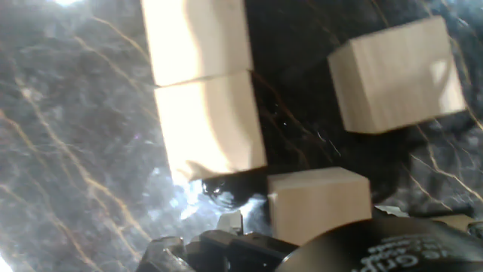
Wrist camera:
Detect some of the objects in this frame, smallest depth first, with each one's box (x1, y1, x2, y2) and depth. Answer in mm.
light wooden block: [142, 0, 253, 86], 206 mm
light wooden block: [155, 71, 266, 182], 207 mm
light wooden block: [328, 17, 466, 134], 210 mm
light wooden block: [269, 168, 372, 245], 211 mm

